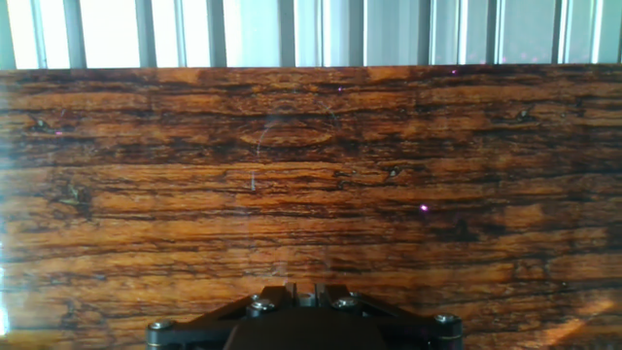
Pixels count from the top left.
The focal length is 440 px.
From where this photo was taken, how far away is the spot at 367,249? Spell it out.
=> twenty-eight centimetres
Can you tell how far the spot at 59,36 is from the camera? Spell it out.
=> twenty-five centimetres
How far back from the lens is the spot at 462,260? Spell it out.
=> twenty-eight centimetres
